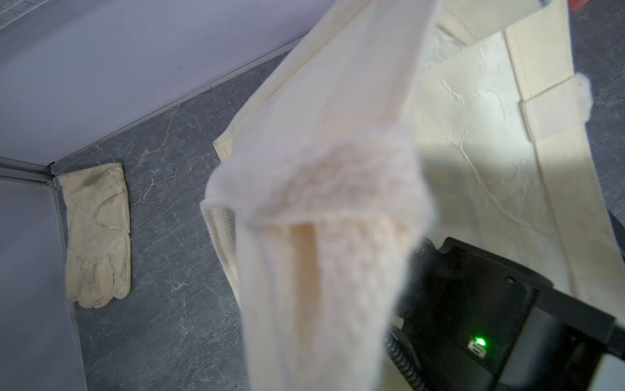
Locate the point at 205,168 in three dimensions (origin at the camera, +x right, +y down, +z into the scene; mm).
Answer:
(-207, -44, 419)

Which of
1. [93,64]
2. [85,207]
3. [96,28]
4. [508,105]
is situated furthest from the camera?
[85,207]

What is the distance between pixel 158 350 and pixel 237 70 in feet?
1.668

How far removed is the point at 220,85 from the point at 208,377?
0.498 metres

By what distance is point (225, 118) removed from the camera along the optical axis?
1.403 feet

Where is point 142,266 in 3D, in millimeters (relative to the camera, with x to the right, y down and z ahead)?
(-322, 129, 410)

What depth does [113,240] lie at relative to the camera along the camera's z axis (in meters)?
0.415

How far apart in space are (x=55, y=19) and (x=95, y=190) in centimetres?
27.2

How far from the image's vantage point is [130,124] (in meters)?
0.455

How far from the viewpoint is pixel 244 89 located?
43.1 cm

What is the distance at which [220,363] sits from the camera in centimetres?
36.8

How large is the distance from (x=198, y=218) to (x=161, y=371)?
0.251 m

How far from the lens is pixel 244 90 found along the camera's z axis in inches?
16.95

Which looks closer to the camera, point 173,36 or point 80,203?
point 173,36

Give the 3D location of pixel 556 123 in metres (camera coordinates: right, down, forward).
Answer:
(0.213, -0.057, 0.191)

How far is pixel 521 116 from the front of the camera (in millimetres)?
195

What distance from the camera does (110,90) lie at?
0.394 m

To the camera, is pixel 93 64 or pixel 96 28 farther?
pixel 93 64

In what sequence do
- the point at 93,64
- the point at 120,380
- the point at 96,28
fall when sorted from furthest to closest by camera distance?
the point at 120,380
the point at 93,64
the point at 96,28

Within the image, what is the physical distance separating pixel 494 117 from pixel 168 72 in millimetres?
503

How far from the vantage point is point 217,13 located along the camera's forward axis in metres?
0.351

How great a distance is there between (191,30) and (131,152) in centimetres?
25.8

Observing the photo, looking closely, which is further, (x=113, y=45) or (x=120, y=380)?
(x=120, y=380)
